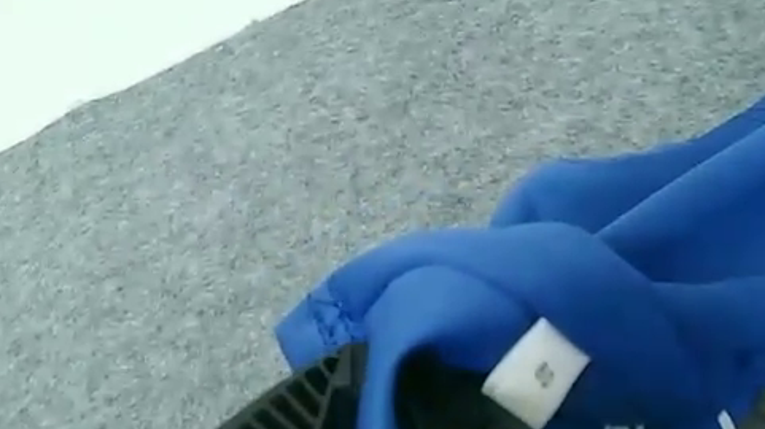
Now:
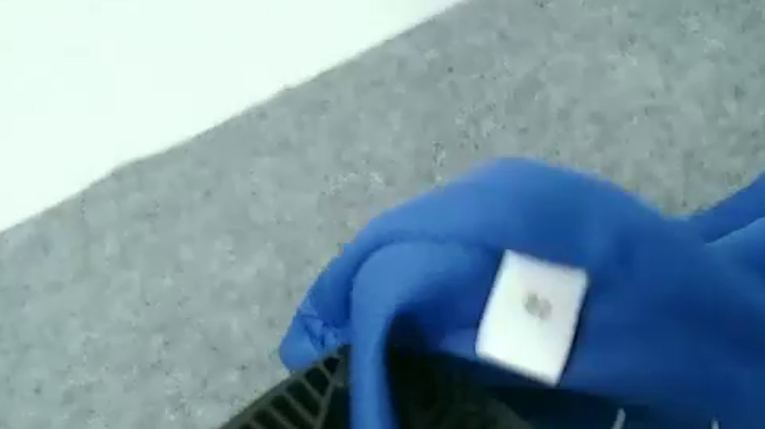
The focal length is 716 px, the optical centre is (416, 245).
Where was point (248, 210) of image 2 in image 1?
[211, 149]
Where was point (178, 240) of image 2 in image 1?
[136, 182]
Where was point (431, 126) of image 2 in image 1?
[407, 57]
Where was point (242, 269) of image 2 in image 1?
[202, 210]
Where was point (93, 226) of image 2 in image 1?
[46, 169]
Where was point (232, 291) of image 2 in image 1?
[192, 234]
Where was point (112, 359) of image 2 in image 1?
[62, 307]
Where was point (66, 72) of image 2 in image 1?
[12, 0]
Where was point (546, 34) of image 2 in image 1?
out of view
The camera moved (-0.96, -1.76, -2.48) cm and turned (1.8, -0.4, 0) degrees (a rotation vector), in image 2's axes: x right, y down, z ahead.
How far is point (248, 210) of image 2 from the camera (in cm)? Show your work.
Same point in image 1: (211, 149)
Lens distortion: small
With the camera's turn undone = (211, 149) rotated by (-1.8, 0.4, 0) degrees = (217, 172)
Shift in y = 172 - 210 = -38 px
Pixels from centre = 172 - 245 = -73 px
Depth = (focal length · move down - pixels from centre · move ahead) / shift = (716 · (-1.76) - (-73) · (-2.48)) / (-38) = (-1260.16 - 181.04) / (-38) = -1441.2 / (-38) = 37.9 cm
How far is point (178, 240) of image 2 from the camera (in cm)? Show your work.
Same point in image 1: (136, 182)
Lens distortion: small
With the camera's turn undone = (136, 182) rotated by (-1.8, 0.4, 0) degrees = (142, 205)
Shift in x = 142 - 178 = -36 px
Pixels from centre = 142 - 416 = -274 px
Depth = (focal length · move right - pixels from centre · move ahead) / shift = (716 · (-0.96) - (-274) · (-2.48)) / (-36) = (-687.36 - 679.52) / (-36) = -1366.88 / (-36) = 38.0 cm
